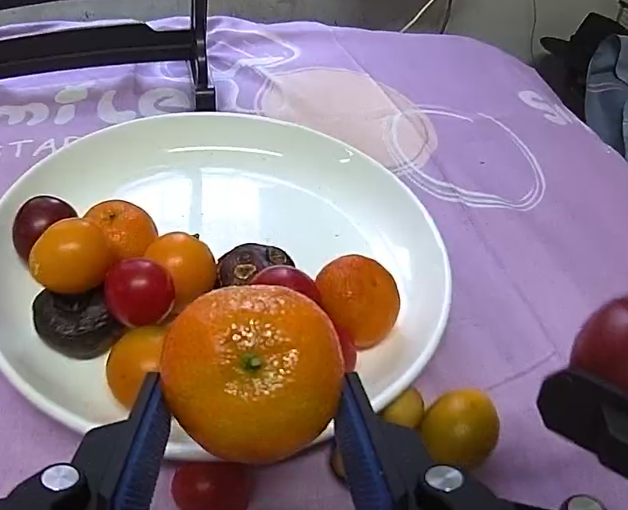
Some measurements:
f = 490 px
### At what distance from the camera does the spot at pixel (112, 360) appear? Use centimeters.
17.8 centimeters.

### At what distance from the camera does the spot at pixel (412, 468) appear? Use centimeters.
8.4 centimeters.

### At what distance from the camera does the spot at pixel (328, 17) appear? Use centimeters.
104.5 centimeters.

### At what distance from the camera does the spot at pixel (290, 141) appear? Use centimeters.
33.6 centimeters.

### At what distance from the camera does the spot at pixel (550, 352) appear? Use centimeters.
26.7 centimeters.

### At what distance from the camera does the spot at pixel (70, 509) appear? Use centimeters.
6.6 centimeters.

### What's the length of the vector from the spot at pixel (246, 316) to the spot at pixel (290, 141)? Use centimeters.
25.0 centimeters.

